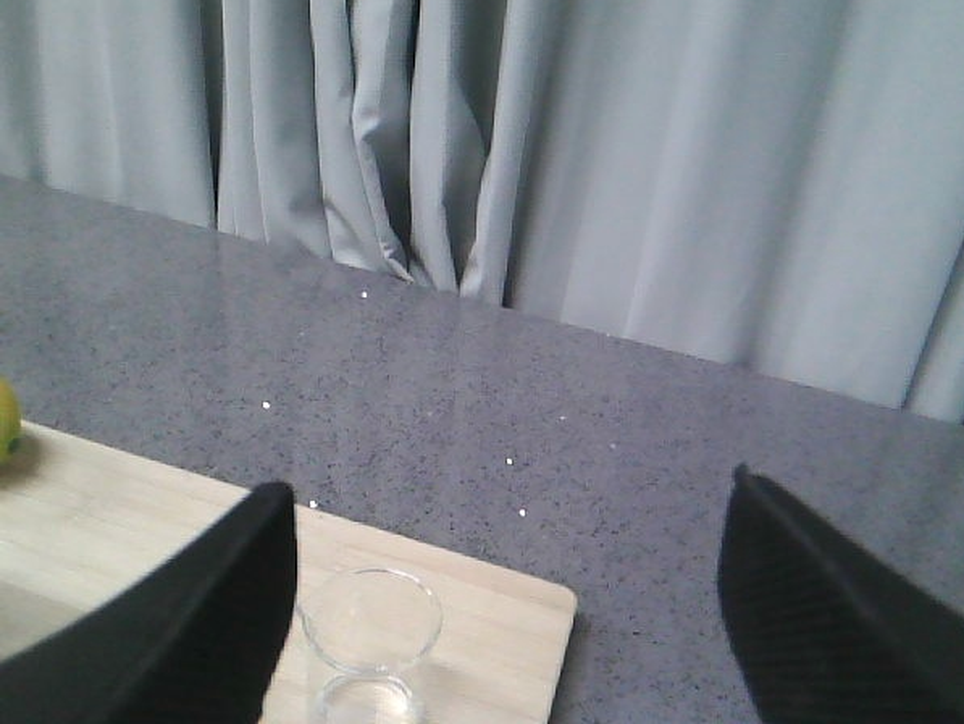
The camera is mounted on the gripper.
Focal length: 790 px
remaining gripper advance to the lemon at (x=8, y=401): 10.3 inches
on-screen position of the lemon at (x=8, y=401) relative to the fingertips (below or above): above
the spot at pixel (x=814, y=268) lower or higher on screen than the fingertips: higher
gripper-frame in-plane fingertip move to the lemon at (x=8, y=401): 9.9 inches left / 4.2 inches down
